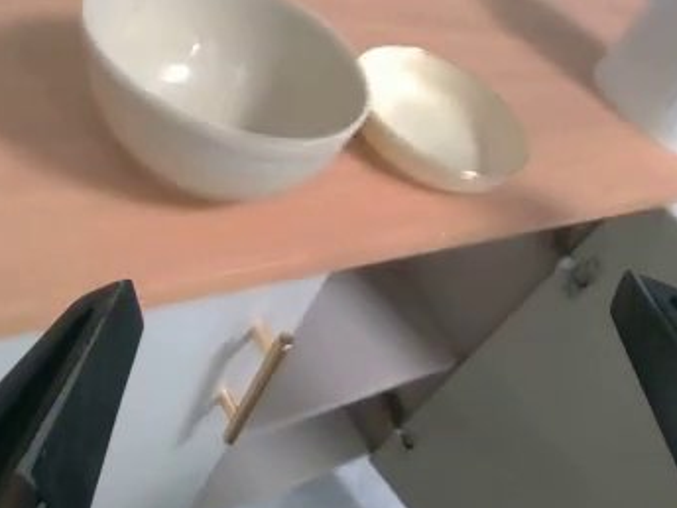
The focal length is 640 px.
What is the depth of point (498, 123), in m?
0.483
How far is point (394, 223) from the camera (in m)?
0.356
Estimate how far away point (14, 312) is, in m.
0.227
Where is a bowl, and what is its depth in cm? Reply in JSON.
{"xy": [227, 81], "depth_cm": 36.1}
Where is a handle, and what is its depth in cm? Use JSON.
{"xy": [276, 347], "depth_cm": 41.3}
